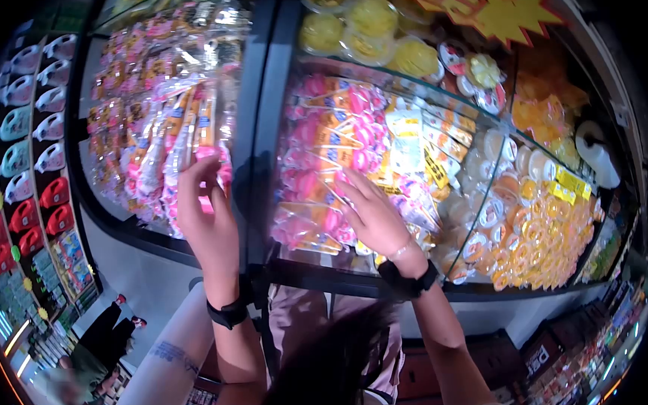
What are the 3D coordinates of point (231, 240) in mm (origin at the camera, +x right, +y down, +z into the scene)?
(-97, 39, 226)

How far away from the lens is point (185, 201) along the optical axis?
0.200 metres

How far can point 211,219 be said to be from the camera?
0.211 m

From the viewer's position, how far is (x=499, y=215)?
1.243 ft

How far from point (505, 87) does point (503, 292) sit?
1.707 feet

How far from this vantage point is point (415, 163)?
421 millimetres

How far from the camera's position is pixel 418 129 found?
0.399 meters

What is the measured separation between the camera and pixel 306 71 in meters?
0.404

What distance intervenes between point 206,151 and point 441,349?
50.4 cm

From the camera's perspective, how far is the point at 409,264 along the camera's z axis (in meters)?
0.300

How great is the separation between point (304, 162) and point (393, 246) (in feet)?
0.806

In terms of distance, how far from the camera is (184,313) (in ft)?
0.992

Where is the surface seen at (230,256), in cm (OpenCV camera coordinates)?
(-9.9, 5.7, 22.7)

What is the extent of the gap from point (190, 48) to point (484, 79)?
51.7 cm

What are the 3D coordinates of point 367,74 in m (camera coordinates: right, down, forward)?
(0.086, -0.245, 0.389)

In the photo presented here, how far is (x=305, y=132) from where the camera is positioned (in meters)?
0.418
